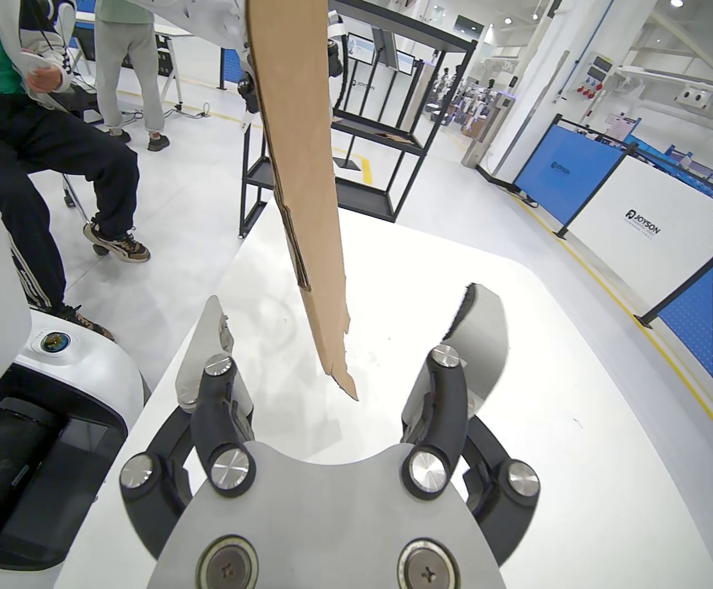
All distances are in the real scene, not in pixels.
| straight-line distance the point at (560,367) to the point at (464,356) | 0.4 metres |
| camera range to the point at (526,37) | 3.8 metres |
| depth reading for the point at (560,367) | 0.4 metres |
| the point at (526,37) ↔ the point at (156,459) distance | 6.5 metres |
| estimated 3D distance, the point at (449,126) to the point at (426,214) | 3.7 metres |
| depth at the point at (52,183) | 1.5 metres |
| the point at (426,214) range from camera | 2.5 metres |
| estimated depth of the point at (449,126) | 4.9 metres |
